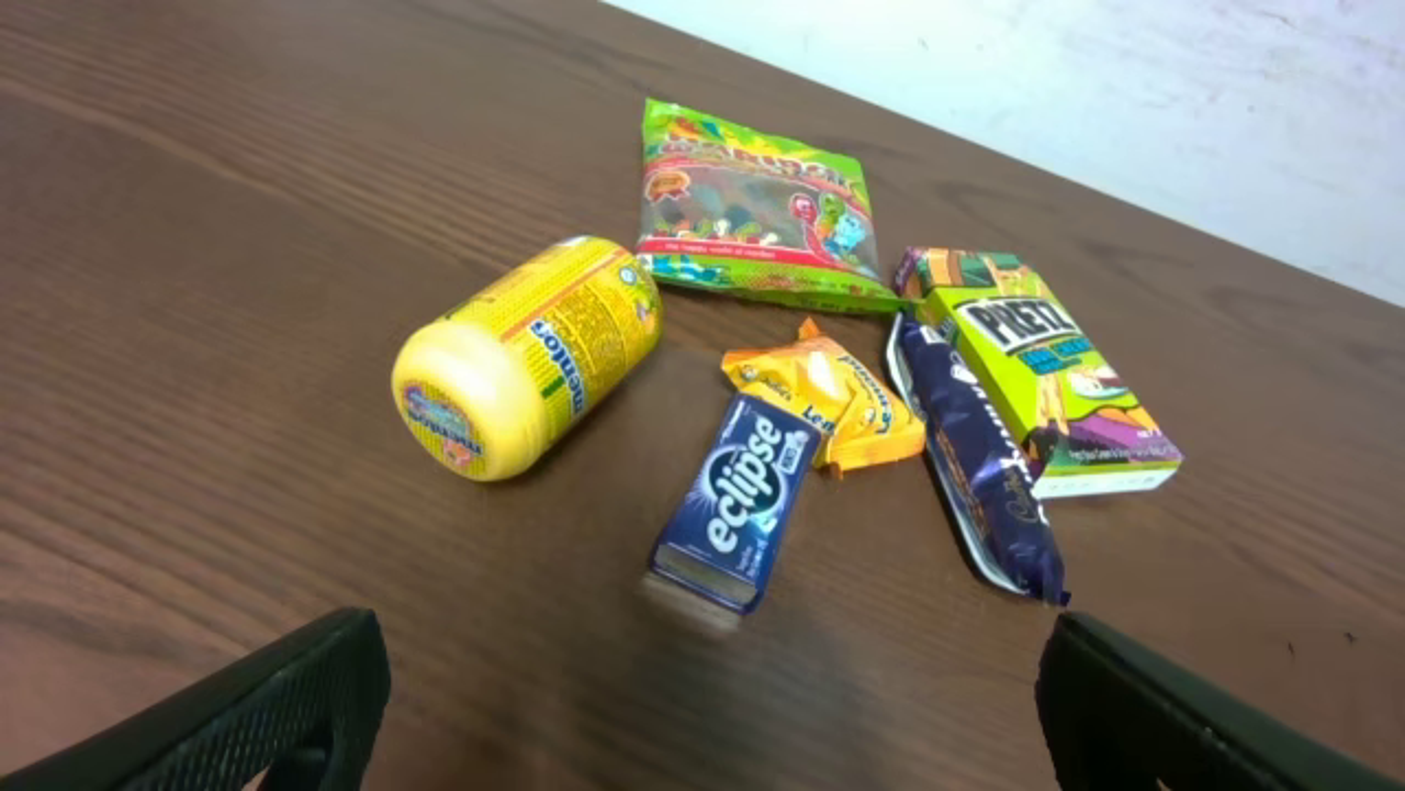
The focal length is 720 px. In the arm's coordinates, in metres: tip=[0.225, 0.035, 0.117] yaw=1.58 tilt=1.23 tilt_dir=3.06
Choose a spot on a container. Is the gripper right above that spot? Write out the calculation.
Container: at (506, 370)
Where the gripper would land: below the image
Gap right in the image ~ -0.044 m
Gap up in the image ~ 0.116 m
Image right, in the arm's axes = (cos(yaw), sin(yaw)) = (cos(1.58), sin(1.58)) = (-0.009, 1.000)
Image up, in the arm's axes = (-sin(yaw), cos(yaw)) = (-1.000, -0.009)
Move = gap right * image right + gap up * image up = -0.044 * (-0.009, 1.000) + 0.116 * (-1.000, -0.009) = (-0.116, -0.045) m
New position = tip + move = (0.225, 0.035) + (-0.116, -0.045) = (0.109, -0.010) m
Length of the move = sqrt((-0.116)**2 + (-0.045)**2) = 0.124 m
Lined up (within 0.02 m)? 0.124 >= 0.02, so no
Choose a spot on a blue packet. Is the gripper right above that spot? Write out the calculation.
Blue packet: at (725, 530)
Where the gripper would land: below the image
Gap right in the image ~ 0.035 m
Gap up in the image ~ 0.091 m
Image right, in the arm's axes = (cos(yaw), sin(yaw)) = (cos(1.58), sin(1.58)) = (-0.009, 1.000)
Image up, in the arm's axes = (-sin(yaw), cos(yaw)) = (-1.000, -0.009)
Move = gap right * image right + gap up * image up = 0.035 * (-0.009, 1.000) + 0.091 * (-1.000, -0.009) = (-0.091, 0.034) m
New position = tip + move = (0.225, 0.035) + (-0.091, 0.034) = (0.134, 0.069) m
Length of the move = sqrt((-0.091)**2 + 0.034**2) = 0.097 m
Lined up (within 0.02 m)? 0.097 >= 0.02, so no
